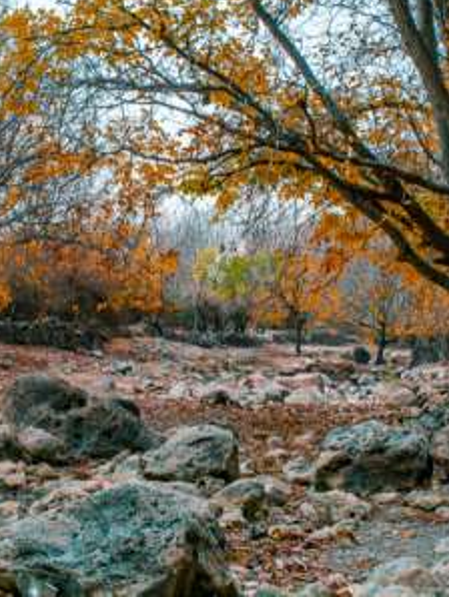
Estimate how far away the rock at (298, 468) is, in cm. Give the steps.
Edge pixels: (281, 470), (315, 470)
Actual span ≈ 30.2 cm
Span in pixels = 315 - 281 = 34 px
Focal length ≈ 890 px
Distance = focal length * actual span / span in pixels = 890 * 30.2 / 34 = 790.5 cm
